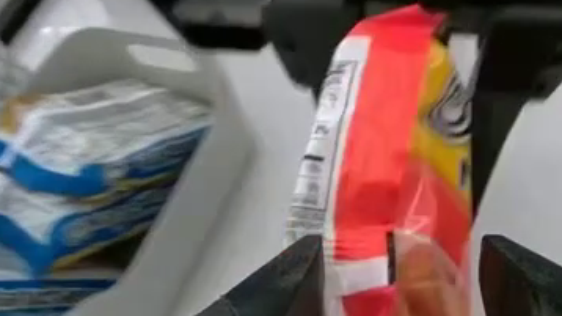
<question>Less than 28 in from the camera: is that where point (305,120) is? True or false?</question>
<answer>true</answer>
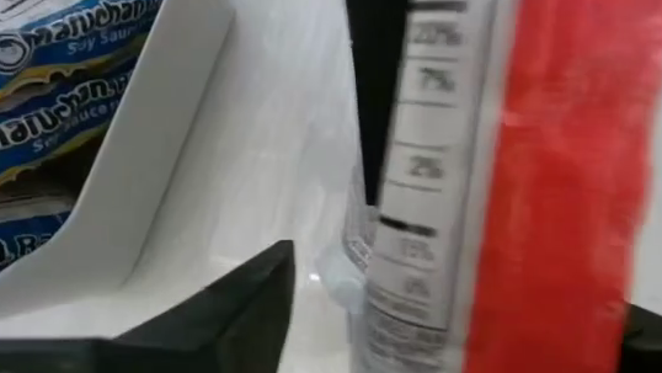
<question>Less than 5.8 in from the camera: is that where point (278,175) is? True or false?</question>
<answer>false</answer>
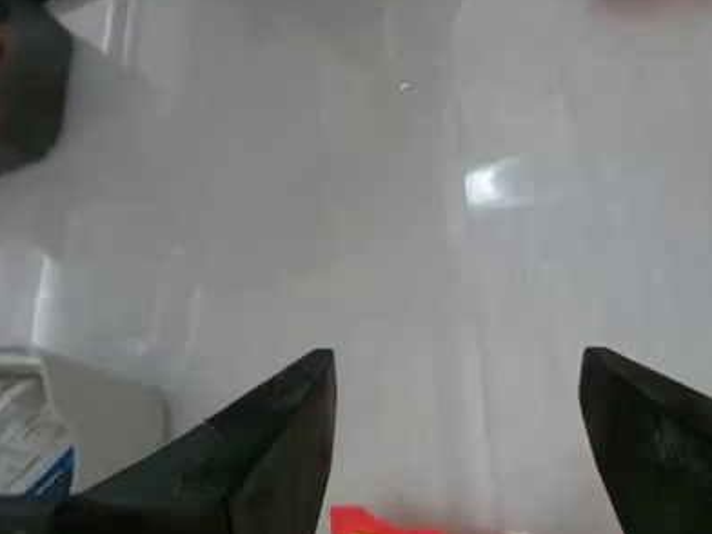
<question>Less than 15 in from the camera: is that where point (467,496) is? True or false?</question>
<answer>true</answer>
